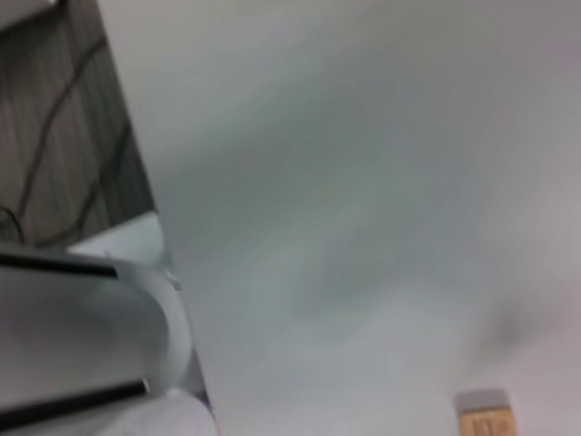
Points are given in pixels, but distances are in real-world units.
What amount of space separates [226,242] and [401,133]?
110mm

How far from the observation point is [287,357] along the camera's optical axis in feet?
0.915

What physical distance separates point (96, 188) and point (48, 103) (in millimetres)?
278

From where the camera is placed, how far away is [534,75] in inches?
10.58

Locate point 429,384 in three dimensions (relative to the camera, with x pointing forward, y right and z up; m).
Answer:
(0.258, 0.062, -0.077)

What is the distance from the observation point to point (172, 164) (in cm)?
31.9

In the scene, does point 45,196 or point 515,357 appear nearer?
point 515,357

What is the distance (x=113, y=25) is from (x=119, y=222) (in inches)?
37.21

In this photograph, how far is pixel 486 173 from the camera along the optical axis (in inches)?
10.49

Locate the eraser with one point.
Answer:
(486, 413)

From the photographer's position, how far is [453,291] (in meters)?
0.262

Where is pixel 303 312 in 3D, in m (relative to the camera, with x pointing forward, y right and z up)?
(0.281, 0.004, -0.048)

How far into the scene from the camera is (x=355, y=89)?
0.966 ft

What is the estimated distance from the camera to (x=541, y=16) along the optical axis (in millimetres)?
273

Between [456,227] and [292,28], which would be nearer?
[456,227]

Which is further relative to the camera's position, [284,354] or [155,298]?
[155,298]

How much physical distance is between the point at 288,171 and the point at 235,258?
0.055 metres

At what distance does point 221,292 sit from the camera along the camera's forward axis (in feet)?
0.970
